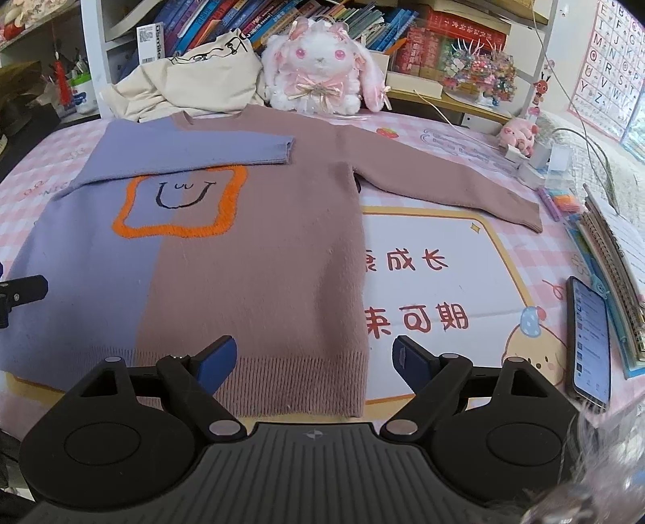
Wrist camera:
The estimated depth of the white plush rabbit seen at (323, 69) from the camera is 40.8 centimeters.
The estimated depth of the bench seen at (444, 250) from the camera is 28.4 centimeters.
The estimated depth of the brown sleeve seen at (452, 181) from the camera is 36.0 centimeters.
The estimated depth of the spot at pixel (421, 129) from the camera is 48.6 centimeters.
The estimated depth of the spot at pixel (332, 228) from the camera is 27.7 centimeters.
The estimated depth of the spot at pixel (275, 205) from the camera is 29.4 centimeters.
